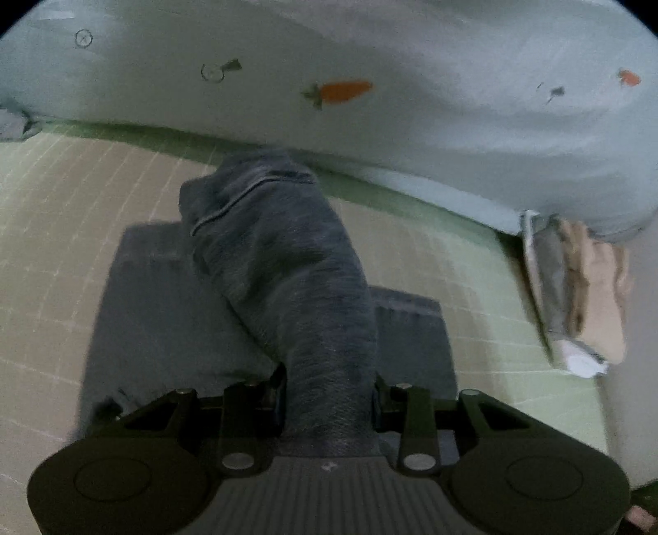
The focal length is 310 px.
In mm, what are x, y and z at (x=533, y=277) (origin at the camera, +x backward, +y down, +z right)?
(-478, -47, 371)

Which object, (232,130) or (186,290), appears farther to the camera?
(232,130)

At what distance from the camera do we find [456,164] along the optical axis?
376mm

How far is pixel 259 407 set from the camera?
0.088 metres

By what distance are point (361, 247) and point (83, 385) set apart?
0.329 metres

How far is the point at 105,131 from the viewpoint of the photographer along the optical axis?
307 mm

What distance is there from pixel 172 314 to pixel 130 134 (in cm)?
31.9

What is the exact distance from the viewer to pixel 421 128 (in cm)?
31.5

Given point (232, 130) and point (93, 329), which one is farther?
point (232, 130)

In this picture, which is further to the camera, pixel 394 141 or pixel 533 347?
pixel 533 347

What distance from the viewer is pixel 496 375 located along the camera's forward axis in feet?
1.165

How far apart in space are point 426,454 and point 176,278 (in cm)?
22.9

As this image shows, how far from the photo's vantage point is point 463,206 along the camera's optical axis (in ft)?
1.577

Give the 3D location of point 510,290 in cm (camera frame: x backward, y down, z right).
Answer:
(-48.4, -2.2, 32.0)

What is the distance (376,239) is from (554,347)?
1.147 ft

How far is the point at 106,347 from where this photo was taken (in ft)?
0.605

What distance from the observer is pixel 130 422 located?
0.072 meters

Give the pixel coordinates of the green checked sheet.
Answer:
(61, 246)
